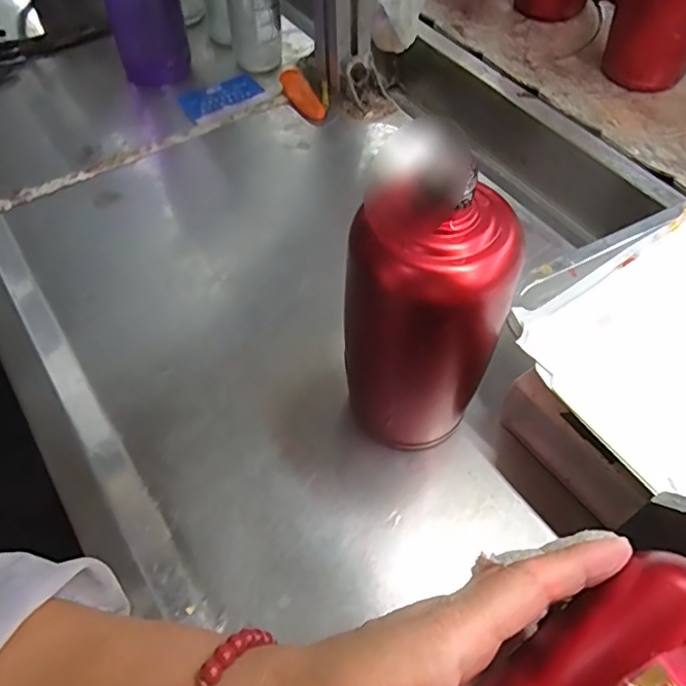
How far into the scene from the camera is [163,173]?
555 mm

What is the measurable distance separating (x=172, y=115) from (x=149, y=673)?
522mm

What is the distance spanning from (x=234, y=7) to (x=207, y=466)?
48.7 centimetres

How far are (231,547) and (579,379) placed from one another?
219 mm

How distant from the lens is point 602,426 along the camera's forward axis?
307 millimetres

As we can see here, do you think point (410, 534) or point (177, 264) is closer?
point (410, 534)

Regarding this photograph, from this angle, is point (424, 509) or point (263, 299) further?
point (263, 299)

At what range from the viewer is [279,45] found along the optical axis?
63.8cm

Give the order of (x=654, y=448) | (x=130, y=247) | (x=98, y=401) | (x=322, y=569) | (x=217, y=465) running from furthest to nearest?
(x=98, y=401) → (x=130, y=247) → (x=217, y=465) → (x=322, y=569) → (x=654, y=448)

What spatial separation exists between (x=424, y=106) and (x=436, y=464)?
0.37 metres

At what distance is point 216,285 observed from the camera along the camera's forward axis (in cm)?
62.0

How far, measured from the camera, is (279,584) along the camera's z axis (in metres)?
0.33

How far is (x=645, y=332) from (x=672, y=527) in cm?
15.5

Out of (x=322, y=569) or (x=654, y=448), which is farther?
(x=322, y=569)

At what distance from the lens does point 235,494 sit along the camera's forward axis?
36.1 cm

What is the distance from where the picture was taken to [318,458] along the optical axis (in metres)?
0.38

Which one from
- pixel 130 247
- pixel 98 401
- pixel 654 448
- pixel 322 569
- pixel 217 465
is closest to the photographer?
pixel 654 448

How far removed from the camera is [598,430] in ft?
1.00

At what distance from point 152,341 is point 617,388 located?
455mm

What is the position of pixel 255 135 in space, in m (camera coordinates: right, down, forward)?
(-0.085, -0.202, 0.573)

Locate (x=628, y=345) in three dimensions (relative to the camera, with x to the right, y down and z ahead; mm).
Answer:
(178, 2, 366)

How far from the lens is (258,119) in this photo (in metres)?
0.58

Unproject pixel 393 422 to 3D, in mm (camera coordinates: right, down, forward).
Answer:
(31, 48, 354)
